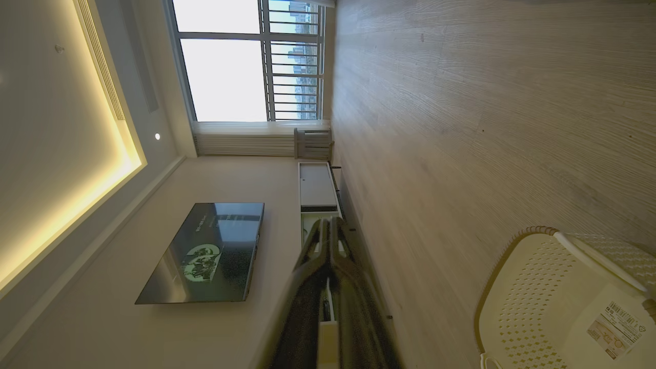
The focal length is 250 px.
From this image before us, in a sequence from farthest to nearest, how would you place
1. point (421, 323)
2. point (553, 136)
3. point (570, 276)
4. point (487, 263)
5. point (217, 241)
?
point (217, 241) → point (421, 323) → point (487, 263) → point (553, 136) → point (570, 276)

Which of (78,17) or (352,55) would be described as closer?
(352,55)

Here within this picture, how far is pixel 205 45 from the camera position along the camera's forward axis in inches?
157.67

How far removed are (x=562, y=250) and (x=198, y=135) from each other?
14.724 ft

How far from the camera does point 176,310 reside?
180.7cm

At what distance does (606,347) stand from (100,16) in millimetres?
4545

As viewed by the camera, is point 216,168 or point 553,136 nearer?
point 553,136

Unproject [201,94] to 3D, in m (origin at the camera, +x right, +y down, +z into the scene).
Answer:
(-2.148, -1.568, 4.328)

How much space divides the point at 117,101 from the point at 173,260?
88.60 inches

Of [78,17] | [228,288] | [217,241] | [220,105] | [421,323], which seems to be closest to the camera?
[421,323]

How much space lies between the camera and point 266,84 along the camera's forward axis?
4162 millimetres

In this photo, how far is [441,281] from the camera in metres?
0.927

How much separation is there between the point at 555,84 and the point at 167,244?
2819 mm

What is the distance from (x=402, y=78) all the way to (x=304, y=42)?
10.463 ft

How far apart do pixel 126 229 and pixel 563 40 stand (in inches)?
132.82

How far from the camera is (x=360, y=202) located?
7.135 ft

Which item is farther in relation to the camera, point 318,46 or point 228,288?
point 318,46

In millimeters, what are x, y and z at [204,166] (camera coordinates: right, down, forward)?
(-1850, -283, 3826)

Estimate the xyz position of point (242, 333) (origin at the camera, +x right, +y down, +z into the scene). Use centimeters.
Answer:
(-55.2, 96.1, 165.5)

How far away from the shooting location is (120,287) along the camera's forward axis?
6.477ft

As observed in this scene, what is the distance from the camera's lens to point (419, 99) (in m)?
1.054

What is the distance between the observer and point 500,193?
628 mm

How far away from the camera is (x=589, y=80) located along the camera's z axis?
1.350 feet
